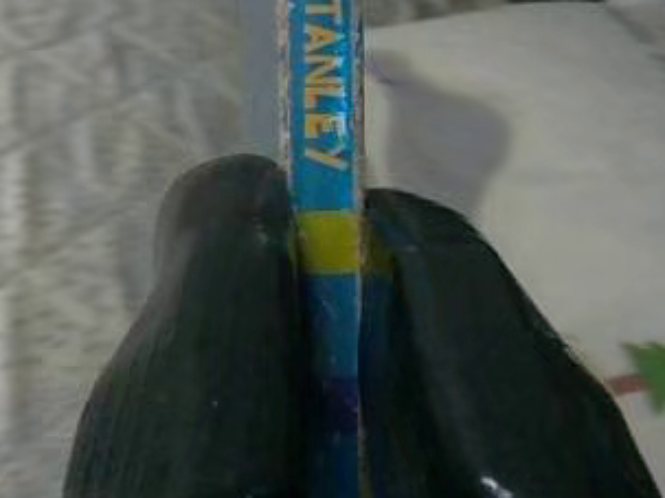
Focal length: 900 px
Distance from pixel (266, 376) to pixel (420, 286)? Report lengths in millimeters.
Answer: 17
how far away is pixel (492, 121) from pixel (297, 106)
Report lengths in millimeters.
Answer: 570
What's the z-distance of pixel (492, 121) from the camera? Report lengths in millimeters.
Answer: 641
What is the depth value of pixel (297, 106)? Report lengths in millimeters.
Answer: 89
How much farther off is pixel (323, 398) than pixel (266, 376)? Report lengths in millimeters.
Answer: 22
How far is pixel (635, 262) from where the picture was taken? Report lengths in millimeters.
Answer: 538
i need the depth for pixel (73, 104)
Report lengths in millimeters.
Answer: 715
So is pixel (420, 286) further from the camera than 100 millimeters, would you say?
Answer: no
